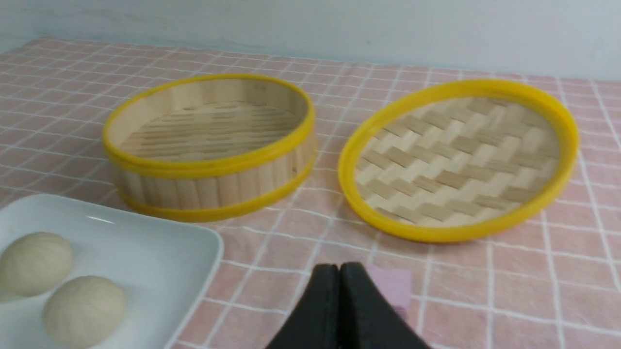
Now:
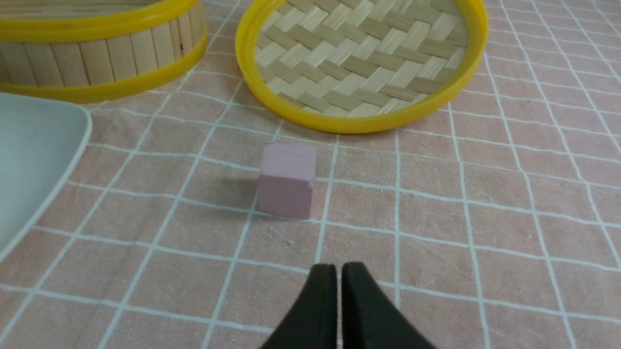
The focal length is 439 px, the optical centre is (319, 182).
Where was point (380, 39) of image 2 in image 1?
[471, 154]
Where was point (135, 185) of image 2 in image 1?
[254, 299]
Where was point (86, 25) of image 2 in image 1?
[221, 163]
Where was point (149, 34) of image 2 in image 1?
[268, 165]
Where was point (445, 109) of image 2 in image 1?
[539, 221]
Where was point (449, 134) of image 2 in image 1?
[543, 249]
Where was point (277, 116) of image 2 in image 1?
[375, 228]
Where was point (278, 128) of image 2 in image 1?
[375, 243]
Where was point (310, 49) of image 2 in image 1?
[405, 167]
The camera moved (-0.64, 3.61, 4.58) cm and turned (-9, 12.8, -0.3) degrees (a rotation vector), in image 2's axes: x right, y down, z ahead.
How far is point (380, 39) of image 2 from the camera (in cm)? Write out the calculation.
Match in image 1: (471, 154)
Lens distortion: small
Corrected for the turn = (471, 154) rotated by (9, -12.8, 0.3) degrees = (370, 87)
Parallax in y = 87 − 39 = 48 px
Pixels from centre = 87 − 182 = -95 px
Depth = (focal length × move down − pixels from centre × move ahead) ÷ parallax = (439 × 3.61 − (-95) × 4.58) ÷ 48 = (1584.79 − (-435.1)) ÷ 48 = 2019.89 ÷ 48 = 42.1 cm
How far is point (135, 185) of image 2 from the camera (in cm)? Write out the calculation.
Match in image 1: (254, 299)
Lens distortion: small
Corrected for the turn = (254, 299) rotated by (9, -12.8, 0.3) degrees = (151, 231)
Parallax in y = 231 − 185 = 46 px
Pixels from centre = 231 − 182 = 49 px
Depth = (focal length × move down − pixels from centre × move ahead) ÷ parallax = (439 × 3.61 − 49 × 4.58) ÷ 46 = (1584.79 − 224.42) ÷ 46 = 1360.37 ÷ 46 = 29.6 cm
